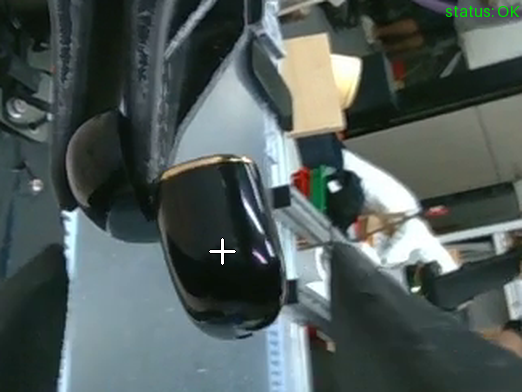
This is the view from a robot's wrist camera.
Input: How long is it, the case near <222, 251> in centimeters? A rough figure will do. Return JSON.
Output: {"answer_cm": 3}
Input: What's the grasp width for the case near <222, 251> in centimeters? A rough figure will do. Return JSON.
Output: {"answer_cm": 2}
